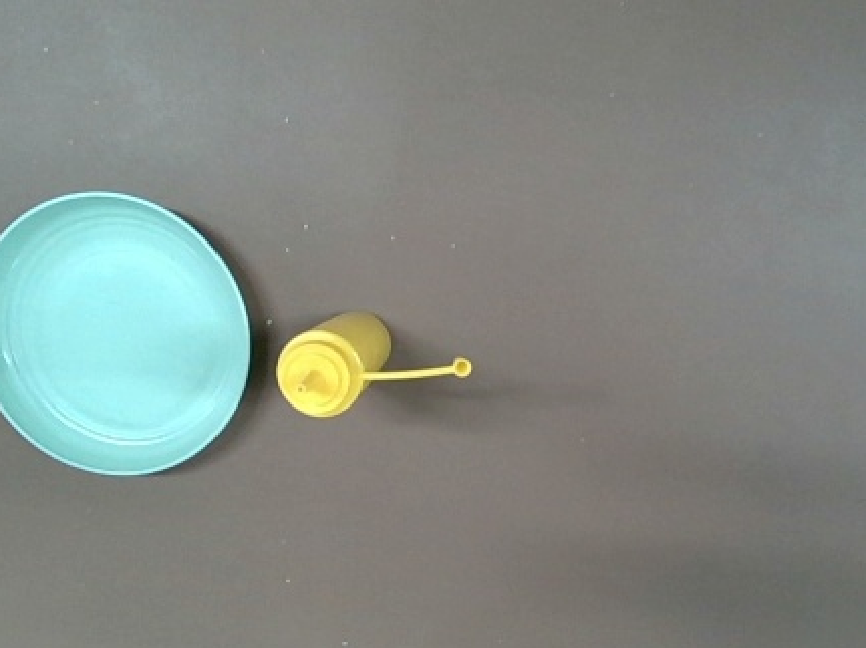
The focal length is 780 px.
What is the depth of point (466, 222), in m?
0.54
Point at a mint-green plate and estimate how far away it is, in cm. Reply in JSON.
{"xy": [105, 312], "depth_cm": 55.5}
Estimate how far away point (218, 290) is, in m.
0.54
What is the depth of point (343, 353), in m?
0.42
